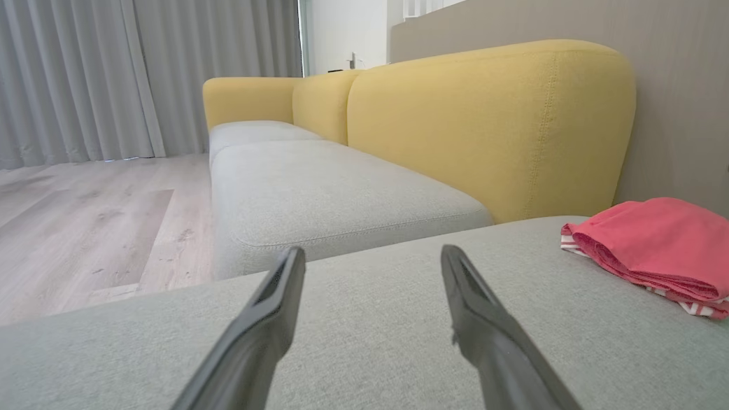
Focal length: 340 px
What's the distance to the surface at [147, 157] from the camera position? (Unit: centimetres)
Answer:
It's 313.2cm away.
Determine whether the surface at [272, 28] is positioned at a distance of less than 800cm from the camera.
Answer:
yes
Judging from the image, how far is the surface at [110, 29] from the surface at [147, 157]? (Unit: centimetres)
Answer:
It comes to 105.2cm.
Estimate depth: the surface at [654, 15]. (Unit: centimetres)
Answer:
It's roughly 71.9cm from the lens.
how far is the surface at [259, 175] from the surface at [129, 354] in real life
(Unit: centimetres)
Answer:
Best guess: 65.9cm.
